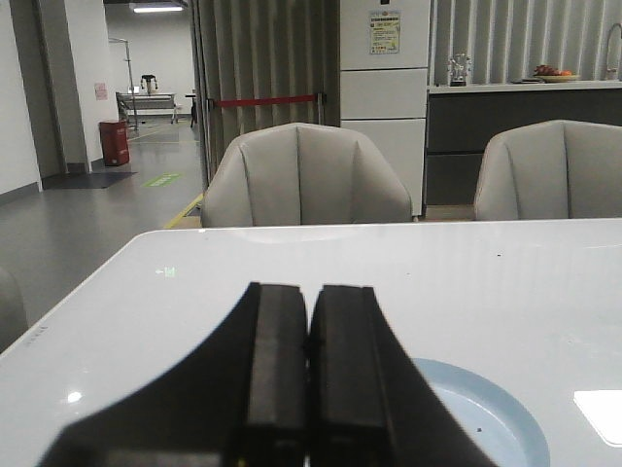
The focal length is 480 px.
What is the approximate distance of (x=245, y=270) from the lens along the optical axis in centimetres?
71.9

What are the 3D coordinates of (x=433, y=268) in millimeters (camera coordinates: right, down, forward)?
(181, 83, 708)

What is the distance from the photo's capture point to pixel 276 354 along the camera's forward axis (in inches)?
3.47

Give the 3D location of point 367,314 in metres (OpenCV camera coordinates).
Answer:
(0.012, 0.022, 0.102)

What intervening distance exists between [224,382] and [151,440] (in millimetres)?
16

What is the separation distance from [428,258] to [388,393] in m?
0.688

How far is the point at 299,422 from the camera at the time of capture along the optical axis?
0.073 metres

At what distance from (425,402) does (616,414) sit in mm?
413

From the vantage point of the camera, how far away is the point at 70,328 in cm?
56.5

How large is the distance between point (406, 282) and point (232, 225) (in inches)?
21.84

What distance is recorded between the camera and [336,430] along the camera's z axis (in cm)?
7.1

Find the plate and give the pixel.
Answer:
[491,428]

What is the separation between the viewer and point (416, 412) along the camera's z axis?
0.074m

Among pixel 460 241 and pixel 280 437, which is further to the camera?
pixel 460 241

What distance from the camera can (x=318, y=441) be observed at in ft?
0.235

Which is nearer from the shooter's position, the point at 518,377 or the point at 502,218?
the point at 518,377

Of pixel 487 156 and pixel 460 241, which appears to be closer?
pixel 460 241

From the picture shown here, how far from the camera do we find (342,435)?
0.071 m
